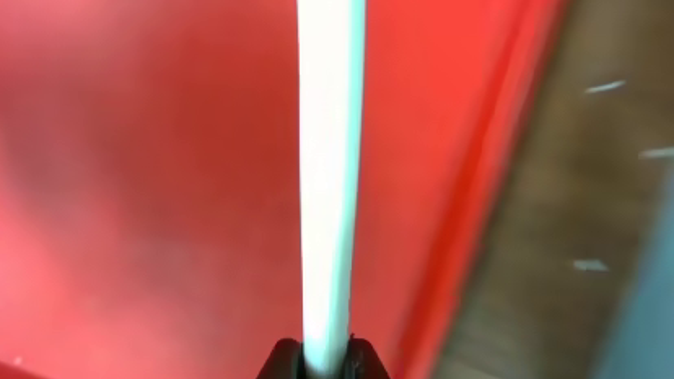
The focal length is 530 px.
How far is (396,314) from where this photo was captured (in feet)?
0.78

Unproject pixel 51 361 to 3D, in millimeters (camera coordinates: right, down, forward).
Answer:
(-145, 87, 265)

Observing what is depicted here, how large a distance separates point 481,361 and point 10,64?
26.0 centimetres

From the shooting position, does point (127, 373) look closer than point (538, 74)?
No

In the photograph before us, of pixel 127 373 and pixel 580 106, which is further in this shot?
pixel 127 373

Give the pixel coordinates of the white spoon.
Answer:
(329,124)

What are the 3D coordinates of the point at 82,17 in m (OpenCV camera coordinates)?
(-0.119, -0.080, 0.239)

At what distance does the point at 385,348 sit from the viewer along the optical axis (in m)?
0.24

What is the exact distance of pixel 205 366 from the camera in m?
0.25

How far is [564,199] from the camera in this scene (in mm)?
225

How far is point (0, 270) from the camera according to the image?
26.1 centimetres

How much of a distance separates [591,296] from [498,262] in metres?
0.04

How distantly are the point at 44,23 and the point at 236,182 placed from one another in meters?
0.12

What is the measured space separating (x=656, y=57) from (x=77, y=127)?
0.26 metres

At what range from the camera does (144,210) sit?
9.76 inches

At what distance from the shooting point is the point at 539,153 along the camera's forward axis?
0.733 ft

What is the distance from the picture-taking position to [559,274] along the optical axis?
0.754ft
